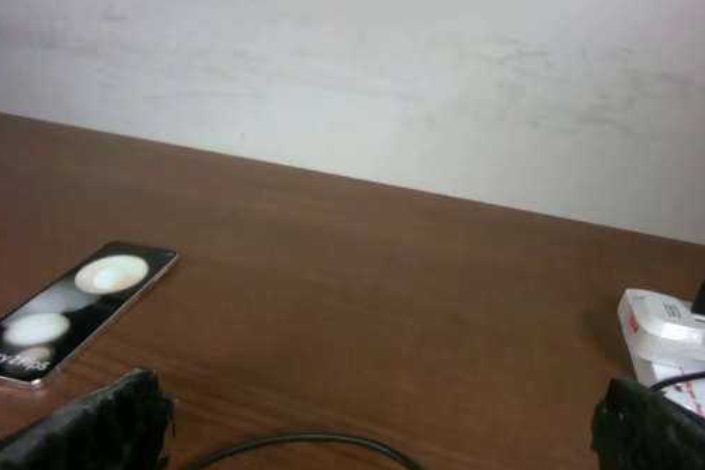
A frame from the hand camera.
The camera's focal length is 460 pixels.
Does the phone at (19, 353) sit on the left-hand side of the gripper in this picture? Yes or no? Yes.
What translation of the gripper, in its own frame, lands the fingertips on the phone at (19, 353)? Left by 0.251 m, down by 0.135 m, forward by 0.171 m.
